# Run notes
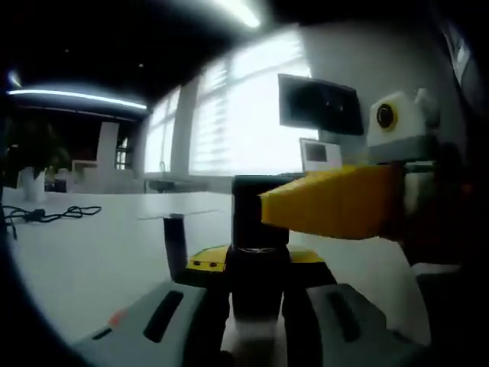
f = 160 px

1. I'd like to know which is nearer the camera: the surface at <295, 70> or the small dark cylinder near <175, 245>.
the small dark cylinder near <175, 245>
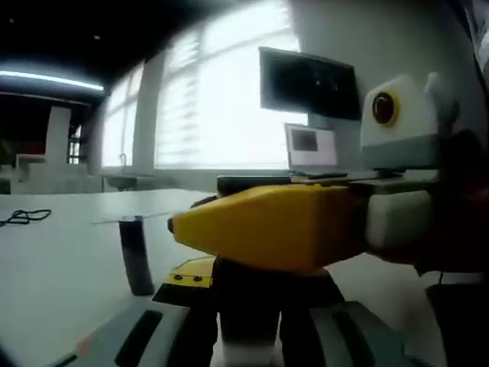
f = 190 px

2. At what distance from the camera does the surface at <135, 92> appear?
2505 mm
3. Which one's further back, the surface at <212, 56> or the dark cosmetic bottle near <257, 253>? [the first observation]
the surface at <212, 56>
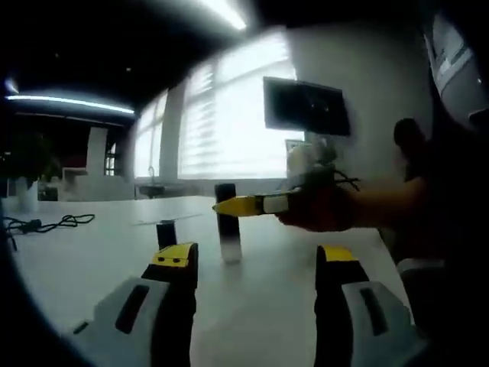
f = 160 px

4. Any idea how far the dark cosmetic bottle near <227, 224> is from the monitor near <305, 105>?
999 mm
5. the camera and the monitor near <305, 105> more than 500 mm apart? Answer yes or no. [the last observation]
yes
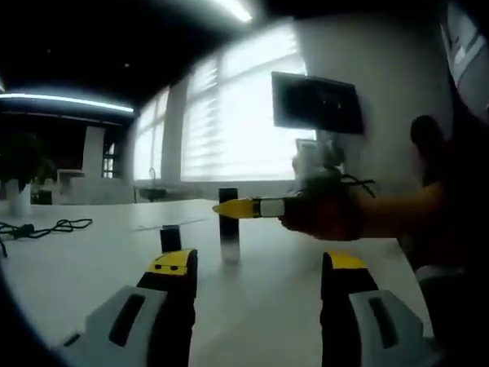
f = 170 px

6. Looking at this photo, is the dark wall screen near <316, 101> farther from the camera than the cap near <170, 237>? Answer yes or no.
yes
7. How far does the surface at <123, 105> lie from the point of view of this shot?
3045 mm
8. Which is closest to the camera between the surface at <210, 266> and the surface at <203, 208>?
the surface at <210, 266>
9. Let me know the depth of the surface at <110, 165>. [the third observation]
3784 mm
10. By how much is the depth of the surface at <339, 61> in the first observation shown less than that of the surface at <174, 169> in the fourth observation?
1368 mm
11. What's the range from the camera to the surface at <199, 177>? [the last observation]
2055 mm
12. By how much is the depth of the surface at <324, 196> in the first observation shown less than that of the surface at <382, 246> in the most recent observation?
199 mm
